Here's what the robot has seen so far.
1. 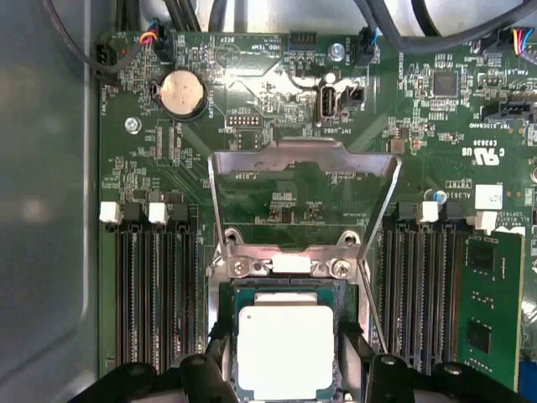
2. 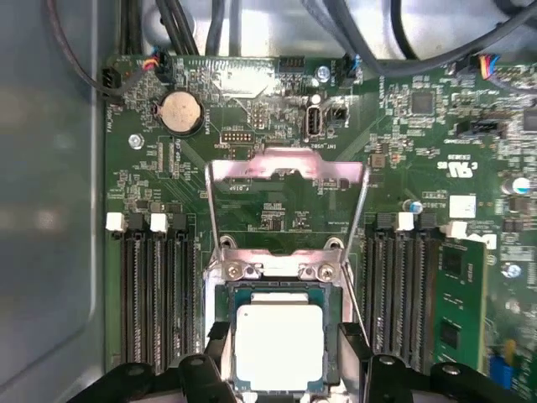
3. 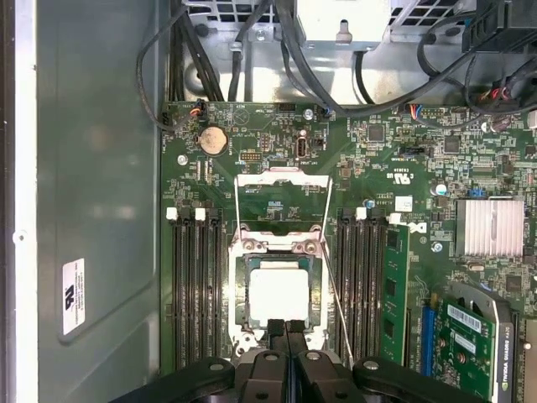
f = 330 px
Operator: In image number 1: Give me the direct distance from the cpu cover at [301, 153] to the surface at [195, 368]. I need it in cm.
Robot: 9.9 cm.
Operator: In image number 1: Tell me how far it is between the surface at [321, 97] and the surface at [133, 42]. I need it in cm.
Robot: 9.1 cm.
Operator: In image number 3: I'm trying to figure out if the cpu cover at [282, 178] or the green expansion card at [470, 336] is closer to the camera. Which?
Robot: The green expansion card.
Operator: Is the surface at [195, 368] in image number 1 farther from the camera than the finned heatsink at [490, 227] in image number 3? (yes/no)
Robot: No.
